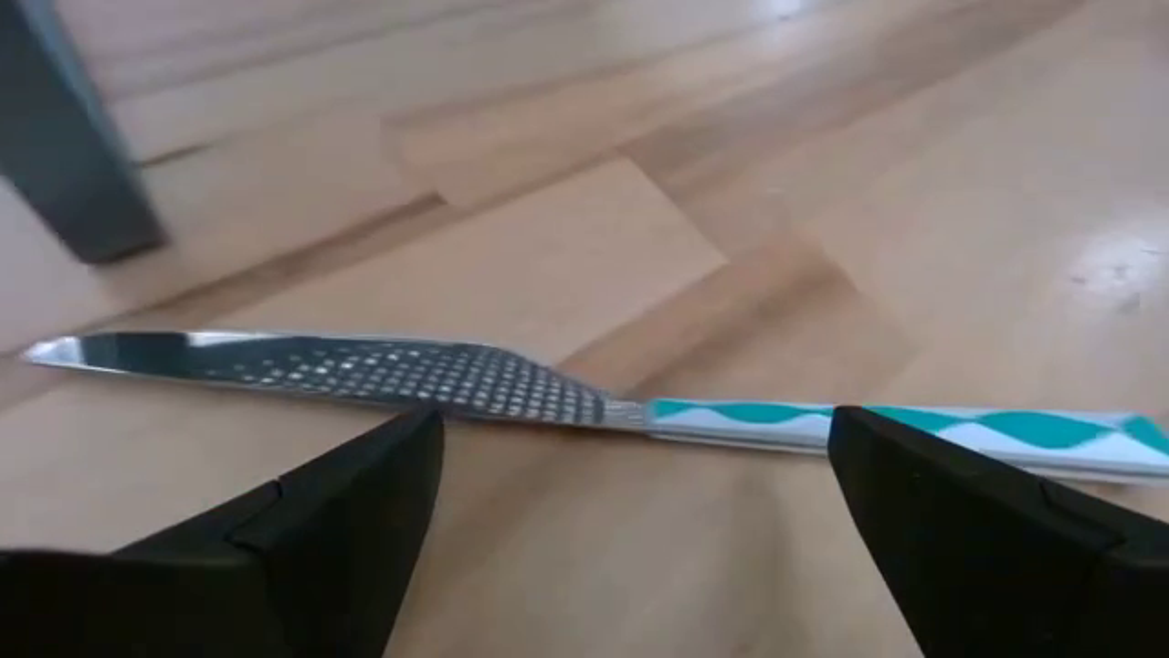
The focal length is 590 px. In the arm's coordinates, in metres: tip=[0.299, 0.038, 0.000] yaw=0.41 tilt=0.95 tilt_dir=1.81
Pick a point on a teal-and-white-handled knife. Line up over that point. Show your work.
Teal-and-white-handled knife: pixel (468, 377)
Where the gripper would land: (626, 461)
Gap right in the image ≈ -0.033 m
Gap up in the image ≈ 0.013 m
Image right, in the arm's axes = (cos(yaw), sin(yaw)) = (cos(0.41), sin(0.41)) = (0.917, 0.399)
Image up, in the arm's axes = (-sin(yaw), cos(yaw)) = (-0.399, 0.917)
Move = gap right * image right + gap up * image up = -0.033 * (0.917, 0.399) + 0.013 * (-0.399, 0.917) = (-0.035, -0.001) m
Target = tip + move = (0.299, 0.038) + (-0.035, -0.001) = (0.264, 0.037) m
Length of the move = sqrt((-0.035)^2 + (-0.001)^2) = 0.035 m
Lined up before moving (within 0.02 m)? 0.035 >= 0.02, so no
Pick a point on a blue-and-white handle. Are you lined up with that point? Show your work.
Blue-and-white handle: pixel (1089, 445)
Where the gripper would land: (626, 461)
Gap right in the image ≈ 0.102 m
Gap up in the image ≈ 0.006 m
Image right, in the arm's axes = (cos(yaw), sin(yaw)) = (cos(0.41), sin(0.41)) = (0.917, 0.399)
Image up, in the arm's axes = (-sin(yaw), cos(yaw)) = (-0.399, 0.917)
Move = gap right * image right + gap up * image up = 0.102 * (0.917, 0.399) + 0.006 * (-0.399, 0.917) = (0.091, 0.046) m
Target = tip + move = (0.299, 0.038) + (0.091, 0.046) = (0.390, 0.084) m
Length of the move = sqrt(0.091^2 + 0.046^2) = 0.102 m
Lined up (within 0.02 m)? 0.102 >= 0.02, so no
